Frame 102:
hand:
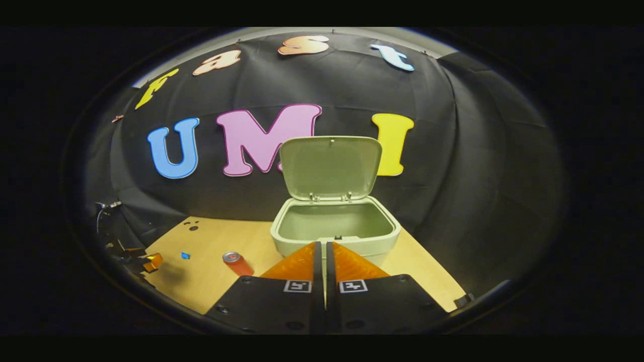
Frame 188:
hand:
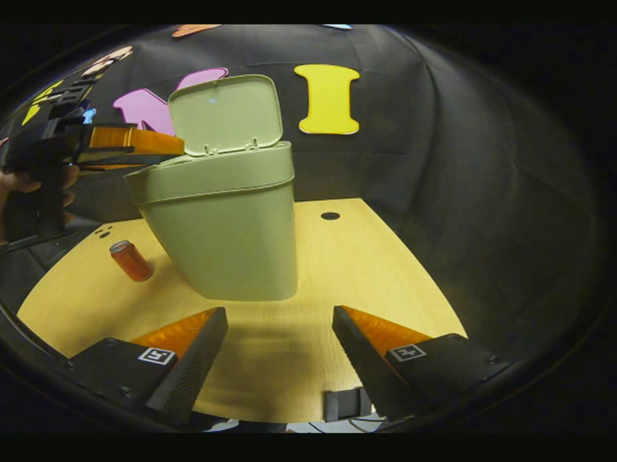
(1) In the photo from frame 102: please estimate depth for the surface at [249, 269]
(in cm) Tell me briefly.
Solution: The camera is 38.9 cm from the surface at [249, 269].
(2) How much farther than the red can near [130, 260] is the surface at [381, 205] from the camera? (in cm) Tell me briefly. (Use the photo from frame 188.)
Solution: The surface at [381, 205] sits 47.2 cm further back.
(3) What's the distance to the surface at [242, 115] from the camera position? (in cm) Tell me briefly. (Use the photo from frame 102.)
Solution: 43.4 cm or so.
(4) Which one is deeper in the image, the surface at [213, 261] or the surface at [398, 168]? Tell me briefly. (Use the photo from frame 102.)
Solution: the surface at [398, 168]
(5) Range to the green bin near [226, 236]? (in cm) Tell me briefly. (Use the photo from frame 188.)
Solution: The depth is 25.0 cm.
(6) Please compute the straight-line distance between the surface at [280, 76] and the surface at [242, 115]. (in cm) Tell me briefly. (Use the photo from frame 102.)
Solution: About 19.9 cm apart.
